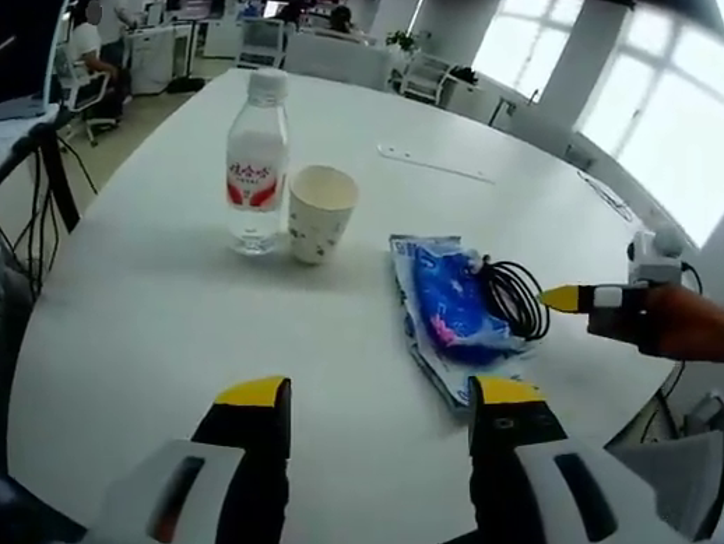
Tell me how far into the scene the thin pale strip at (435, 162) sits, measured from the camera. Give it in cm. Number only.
58.2
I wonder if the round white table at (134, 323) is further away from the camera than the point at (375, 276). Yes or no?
no
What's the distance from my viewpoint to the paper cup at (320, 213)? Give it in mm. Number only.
243
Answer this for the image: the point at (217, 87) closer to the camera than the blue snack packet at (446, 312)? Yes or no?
no
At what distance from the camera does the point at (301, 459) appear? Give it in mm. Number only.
175
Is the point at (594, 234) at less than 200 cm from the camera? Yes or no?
yes
